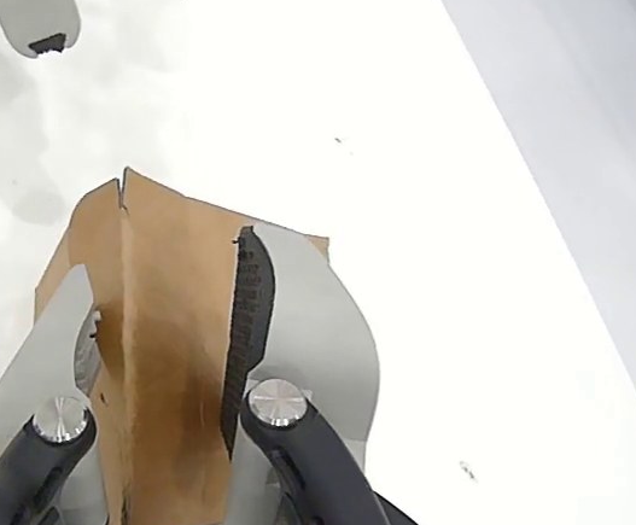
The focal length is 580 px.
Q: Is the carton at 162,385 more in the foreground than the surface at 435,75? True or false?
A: True.
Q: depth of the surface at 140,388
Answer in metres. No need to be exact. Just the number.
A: 0.11
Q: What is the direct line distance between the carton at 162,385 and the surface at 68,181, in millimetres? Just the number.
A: 154
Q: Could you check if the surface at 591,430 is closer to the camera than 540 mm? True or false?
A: True.
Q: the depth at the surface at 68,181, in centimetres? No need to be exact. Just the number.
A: 23
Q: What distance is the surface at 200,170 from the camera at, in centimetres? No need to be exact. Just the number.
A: 27
